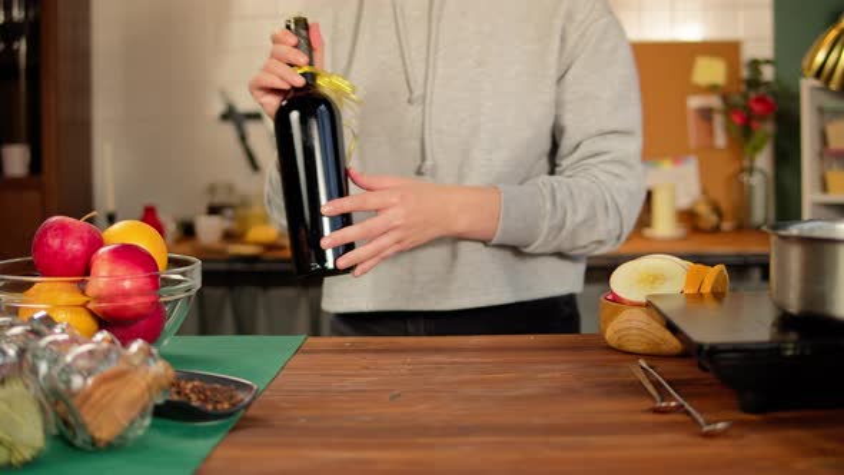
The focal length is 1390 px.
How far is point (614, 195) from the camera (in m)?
1.879
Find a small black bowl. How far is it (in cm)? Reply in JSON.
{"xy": [200, 411], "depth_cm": 130.5}
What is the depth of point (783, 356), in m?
1.276
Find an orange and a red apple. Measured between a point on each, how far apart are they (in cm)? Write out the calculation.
Orange: pixel (67, 318), depth ≈ 142.9 cm
Red apple: pixel (123, 283), depth ≈ 143.5 cm
Offset in the image plane ≈ 6.6 cm
Depth offset = 143.5 − 142.9 = 0.6 cm
Total distance = √(offset in the image plane² + depth offset²) = √(6.6² + 0.6²) = 6.6 cm
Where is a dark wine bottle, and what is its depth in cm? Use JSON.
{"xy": [312, 166], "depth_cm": 153.0}
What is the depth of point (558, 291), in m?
1.978
